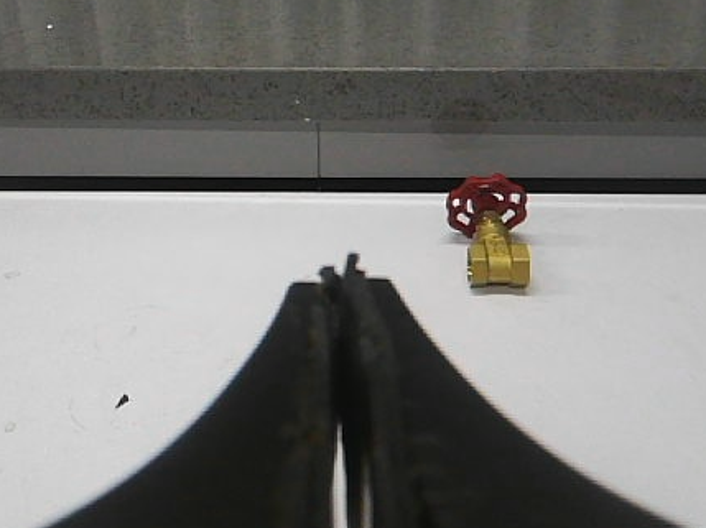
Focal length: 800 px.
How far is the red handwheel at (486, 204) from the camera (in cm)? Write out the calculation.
Real size: about 5.0 cm
Endpoints: (446, 208), (525, 202)
Size in pixels = sqrt((525 - 446)^2 + (208 - 202)^2) = 79 px
Depth = focal length * real size / size in pixels = 800 * 5.0 / 79 = 50.6 cm
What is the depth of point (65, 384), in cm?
41.1
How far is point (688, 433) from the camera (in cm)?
37.1
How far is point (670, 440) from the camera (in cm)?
36.7
